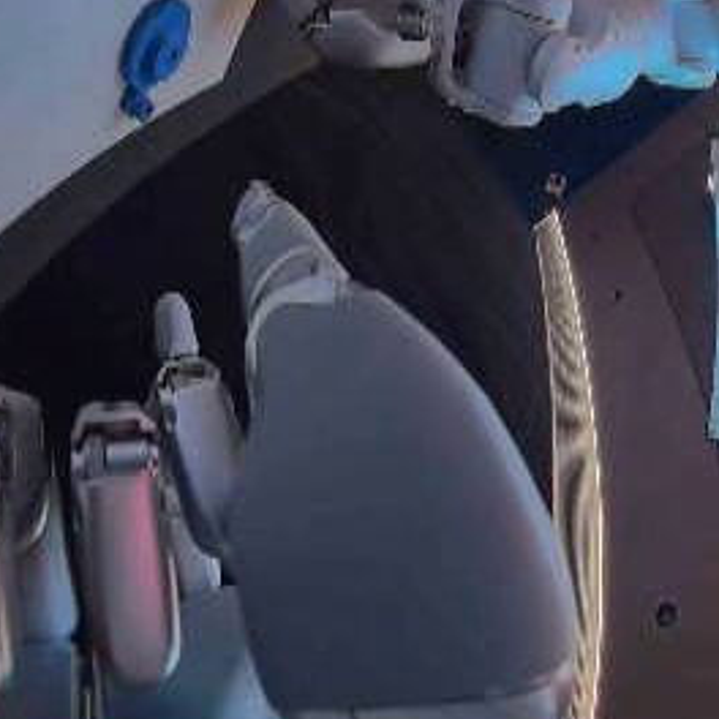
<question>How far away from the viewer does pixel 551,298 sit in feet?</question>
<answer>Depth: 7.5 feet.</answer>
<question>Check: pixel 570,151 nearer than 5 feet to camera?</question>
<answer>no</answer>
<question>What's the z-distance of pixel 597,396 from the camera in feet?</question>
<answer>About 5.6 feet.</answer>
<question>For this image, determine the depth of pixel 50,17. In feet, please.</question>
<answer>It's 0.3 feet away.</answer>
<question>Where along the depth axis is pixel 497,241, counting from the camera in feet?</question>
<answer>Approximately 6.7 feet.</answer>
